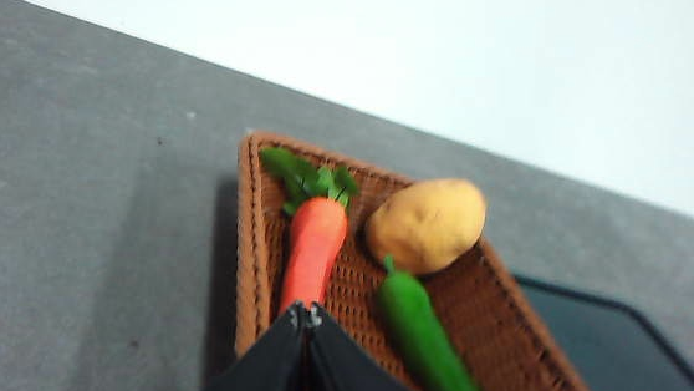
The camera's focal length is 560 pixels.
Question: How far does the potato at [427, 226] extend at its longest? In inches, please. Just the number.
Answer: 3.6

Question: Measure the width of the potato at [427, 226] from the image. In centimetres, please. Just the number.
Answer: 6.4

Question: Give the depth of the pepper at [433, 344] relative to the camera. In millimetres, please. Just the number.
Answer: 331

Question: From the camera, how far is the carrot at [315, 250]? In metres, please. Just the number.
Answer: 0.352

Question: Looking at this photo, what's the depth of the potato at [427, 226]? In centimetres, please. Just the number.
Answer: 39.3

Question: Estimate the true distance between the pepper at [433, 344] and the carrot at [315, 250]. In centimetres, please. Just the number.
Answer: 8.9

